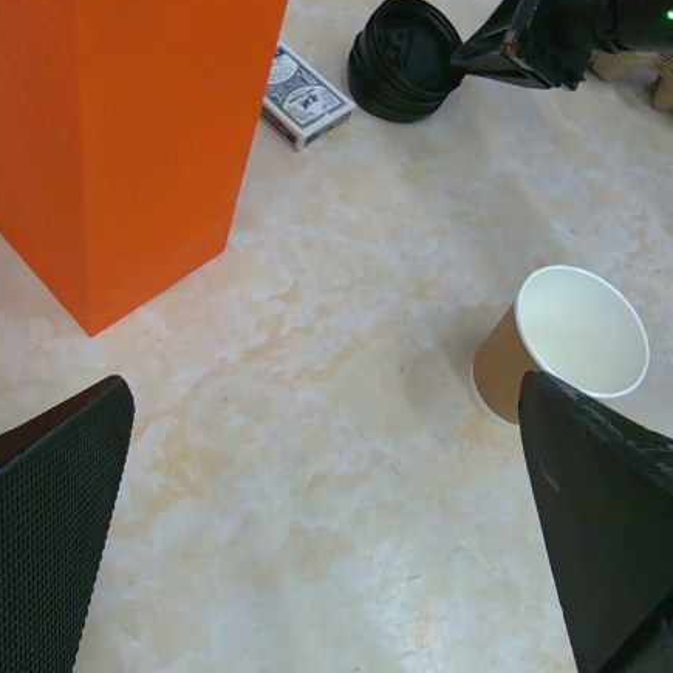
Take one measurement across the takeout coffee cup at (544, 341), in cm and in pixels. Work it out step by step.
Actual size: about 10.5 cm
Edge pixels: (474, 360), (638, 317)
Size in pixels = sqrt((638 - 474)^2 + (360 - 317)^2) = 170 px
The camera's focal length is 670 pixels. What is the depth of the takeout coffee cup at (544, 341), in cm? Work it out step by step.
Distance = focal length * actual size / size in pixels = 670 * 10.5 / 170 = 41.4 cm
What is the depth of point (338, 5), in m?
0.642
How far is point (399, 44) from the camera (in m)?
0.559
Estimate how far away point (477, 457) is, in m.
0.438
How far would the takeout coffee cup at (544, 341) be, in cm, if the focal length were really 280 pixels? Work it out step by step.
Distance = focal length * actual size / size in pixels = 280 * 10.5 / 170 = 17.3 cm
